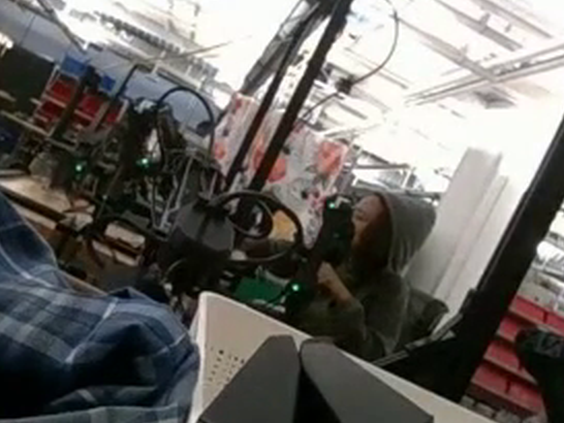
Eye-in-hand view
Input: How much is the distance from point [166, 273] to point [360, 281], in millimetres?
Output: 1655 millimetres.
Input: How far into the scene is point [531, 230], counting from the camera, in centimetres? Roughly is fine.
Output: 82 centimetres.
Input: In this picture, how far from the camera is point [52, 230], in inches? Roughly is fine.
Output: 71 inches.
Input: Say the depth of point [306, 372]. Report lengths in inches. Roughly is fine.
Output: 4 inches.
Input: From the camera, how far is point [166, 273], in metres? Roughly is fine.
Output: 0.64 metres.
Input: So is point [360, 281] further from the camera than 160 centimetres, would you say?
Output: Yes.
